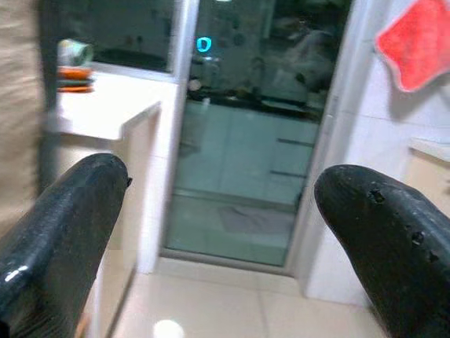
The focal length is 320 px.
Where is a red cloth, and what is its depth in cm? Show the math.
Pixel: (418, 38)
Endpoints: (403, 14), (441, 73)
Apparent size = sqrt((441 - 403)^2 + (73 - 14)^2) = 70 px
Physical size ≈ 21.1 cm
Depth = focal length * physical size / apparent size = 320 * 21.1 / 70 = 96.5 cm
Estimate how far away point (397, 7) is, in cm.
98.0
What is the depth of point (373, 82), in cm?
103.8
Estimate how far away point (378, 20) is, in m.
1.027
